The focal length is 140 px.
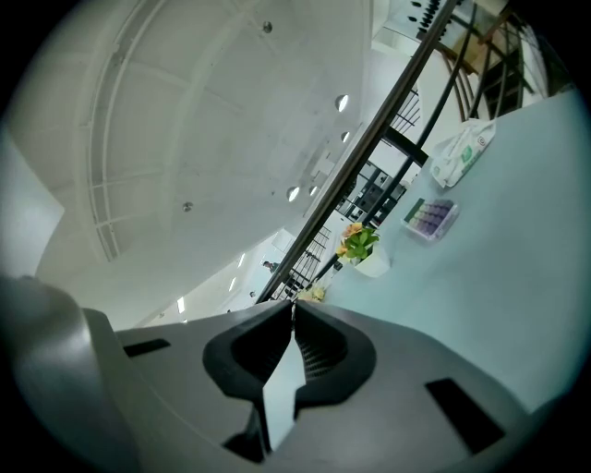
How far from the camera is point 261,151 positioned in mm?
3289

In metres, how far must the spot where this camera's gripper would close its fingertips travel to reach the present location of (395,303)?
0.230

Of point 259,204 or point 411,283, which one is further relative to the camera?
point 259,204

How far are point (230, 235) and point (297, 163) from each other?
11.398ft

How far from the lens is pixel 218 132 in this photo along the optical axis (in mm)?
2166

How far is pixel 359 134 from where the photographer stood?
475.7cm

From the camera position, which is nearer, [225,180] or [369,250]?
[369,250]

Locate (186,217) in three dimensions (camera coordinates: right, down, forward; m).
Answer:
(-2.358, -0.349, 2.544)

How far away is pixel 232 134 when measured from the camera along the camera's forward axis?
2398 mm

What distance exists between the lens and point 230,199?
11.119 ft

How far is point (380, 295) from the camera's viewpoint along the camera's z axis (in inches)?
10.36

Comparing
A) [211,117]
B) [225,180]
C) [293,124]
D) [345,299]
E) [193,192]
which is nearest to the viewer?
[345,299]

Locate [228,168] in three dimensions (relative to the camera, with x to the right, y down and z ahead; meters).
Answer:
(-1.551, -1.491, 2.836)

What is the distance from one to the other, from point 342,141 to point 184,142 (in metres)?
5.468

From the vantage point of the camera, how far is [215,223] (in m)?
3.157

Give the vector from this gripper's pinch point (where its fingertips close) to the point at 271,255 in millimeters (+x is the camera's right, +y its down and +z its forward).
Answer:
(-1084, 882, 5783)

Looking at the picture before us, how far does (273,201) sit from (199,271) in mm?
3599

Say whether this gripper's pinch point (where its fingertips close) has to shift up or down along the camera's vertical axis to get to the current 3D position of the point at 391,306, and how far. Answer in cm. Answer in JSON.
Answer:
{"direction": "down", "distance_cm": 8.4}

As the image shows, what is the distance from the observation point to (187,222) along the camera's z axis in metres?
2.612

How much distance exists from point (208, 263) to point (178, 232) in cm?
89.3

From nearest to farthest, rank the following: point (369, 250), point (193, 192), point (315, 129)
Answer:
point (369, 250), point (193, 192), point (315, 129)

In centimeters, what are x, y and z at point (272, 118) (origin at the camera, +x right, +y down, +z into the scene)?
(-58.0, -284.2, 284.1)

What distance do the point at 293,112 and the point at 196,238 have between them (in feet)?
13.163

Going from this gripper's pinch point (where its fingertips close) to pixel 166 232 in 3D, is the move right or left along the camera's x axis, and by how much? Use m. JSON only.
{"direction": "left", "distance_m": 2.493}

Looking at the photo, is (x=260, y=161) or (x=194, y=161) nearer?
(x=194, y=161)

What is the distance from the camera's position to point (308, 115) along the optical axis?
137.70 inches

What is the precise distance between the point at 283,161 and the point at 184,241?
3.621 metres
